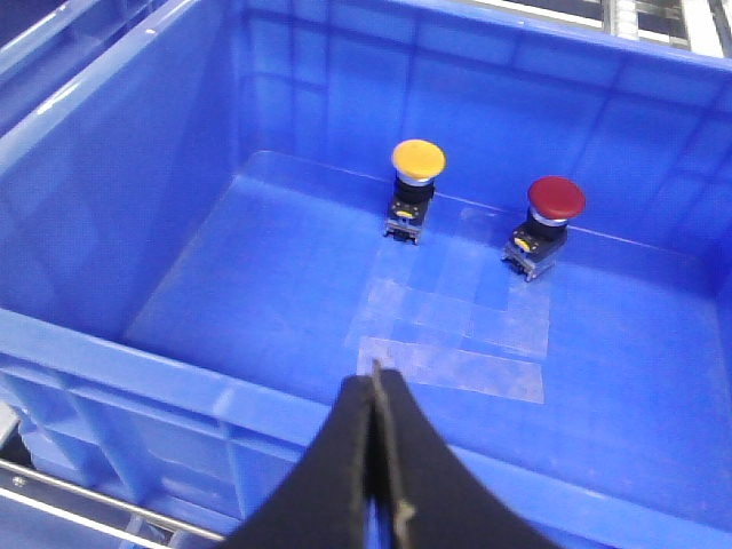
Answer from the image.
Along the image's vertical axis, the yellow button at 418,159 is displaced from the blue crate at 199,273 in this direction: up.
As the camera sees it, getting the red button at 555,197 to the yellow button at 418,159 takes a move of 4 inches left, 1 inch up and 0 inches forward.
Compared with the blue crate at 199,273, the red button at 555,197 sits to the right in the photo.
